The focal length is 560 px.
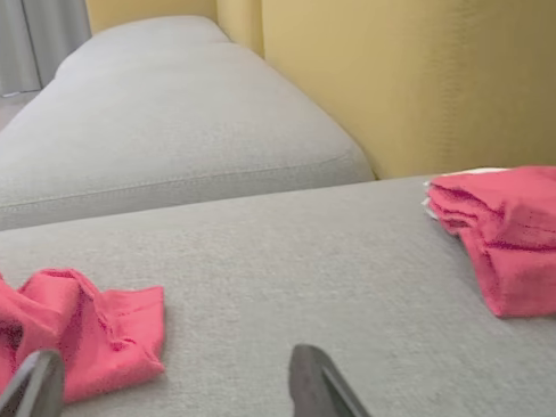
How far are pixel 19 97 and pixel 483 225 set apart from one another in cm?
368.1

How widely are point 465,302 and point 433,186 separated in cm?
12.2

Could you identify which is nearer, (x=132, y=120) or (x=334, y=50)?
(x=132, y=120)

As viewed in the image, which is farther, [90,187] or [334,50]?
[334,50]

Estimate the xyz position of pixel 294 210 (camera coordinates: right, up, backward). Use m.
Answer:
(0.011, -0.002, -0.438)

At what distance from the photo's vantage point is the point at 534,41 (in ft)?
2.024

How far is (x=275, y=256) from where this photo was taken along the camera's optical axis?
357 mm

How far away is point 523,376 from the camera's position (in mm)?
251

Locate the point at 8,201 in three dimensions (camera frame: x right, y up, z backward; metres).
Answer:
(-0.323, 0.014, -0.648)

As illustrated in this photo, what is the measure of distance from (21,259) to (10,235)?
0.067 metres

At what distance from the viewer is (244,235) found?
39.4cm

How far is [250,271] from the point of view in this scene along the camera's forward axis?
1.103ft

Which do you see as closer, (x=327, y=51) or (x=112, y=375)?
(x=112, y=375)

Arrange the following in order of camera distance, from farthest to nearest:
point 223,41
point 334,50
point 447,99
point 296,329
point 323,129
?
point 223,41 > point 334,50 > point 323,129 > point 447,99 > point 296,329

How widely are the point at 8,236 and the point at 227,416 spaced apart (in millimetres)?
287

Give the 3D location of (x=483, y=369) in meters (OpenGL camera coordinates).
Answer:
(0.088, -0.070, -0.254)

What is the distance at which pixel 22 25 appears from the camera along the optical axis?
137.75 inches

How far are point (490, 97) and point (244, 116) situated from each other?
311 millimetres

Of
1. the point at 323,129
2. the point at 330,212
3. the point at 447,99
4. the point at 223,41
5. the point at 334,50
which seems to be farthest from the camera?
the point at 223,41

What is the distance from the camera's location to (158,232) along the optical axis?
40.9 centimetres

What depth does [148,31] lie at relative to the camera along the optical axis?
2175 millimetres

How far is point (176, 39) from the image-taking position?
5.959ft
